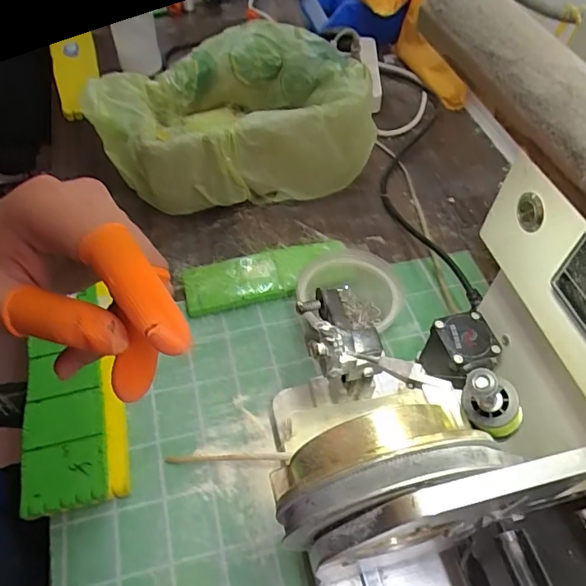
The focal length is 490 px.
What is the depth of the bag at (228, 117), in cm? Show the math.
Opposite edges: (84, 117), (372, 82)
Real span: about 37.8 cm
Apparent span = sqrt((372 - 84)^2 + (117 - 82)^2) = 290 px
Depth = focal length * real span / apparent span = 490 * 37.8 / 290 = 63.9 cm
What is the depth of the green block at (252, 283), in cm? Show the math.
Opposite edges: (182, 282), (344, 246)
Real span: about 18.5 cm
Apparent span = sqrt((344 - 182)^2 + (282 - 246)^2) = 166 px
Depth = focal length * real span / apparent span = 490 * 18.5 / 166 = 54.6 cm
